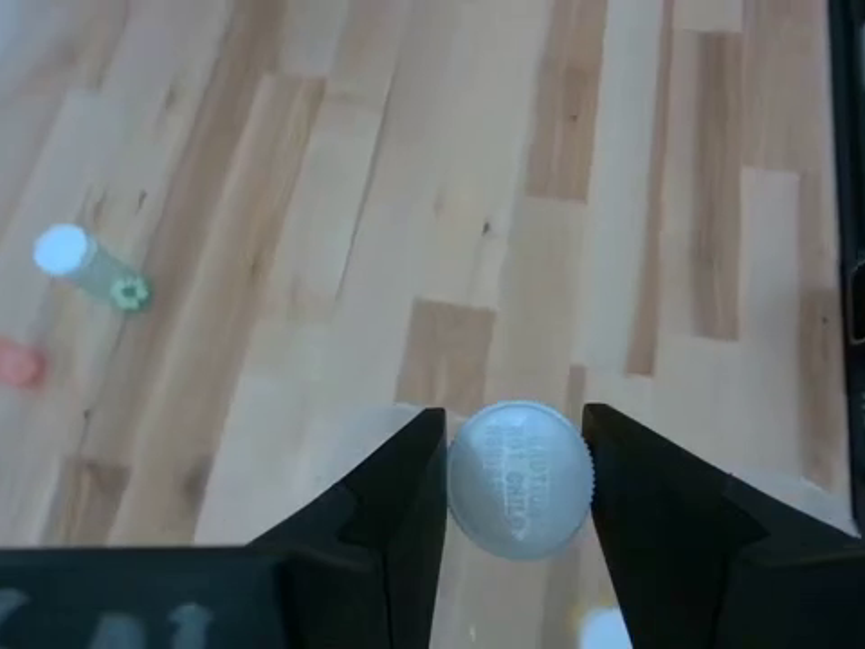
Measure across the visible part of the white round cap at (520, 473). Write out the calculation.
True span ~ 2.6 cm
Opposite edges: (520, 401), (520, 559)
Apparent span = 559 - 401 = 158 px
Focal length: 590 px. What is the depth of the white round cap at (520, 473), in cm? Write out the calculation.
Depth = focal length * true span / apparent span = 590 * 2.6 / 158 = 9.7 cm
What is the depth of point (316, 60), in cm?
38.9
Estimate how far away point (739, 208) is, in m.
0.338
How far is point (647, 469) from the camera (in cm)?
7.7
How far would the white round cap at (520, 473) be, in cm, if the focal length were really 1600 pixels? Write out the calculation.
Depth = focal length * true span / apparent span = 1600 * 2.6 / 158 = 26.3 cm
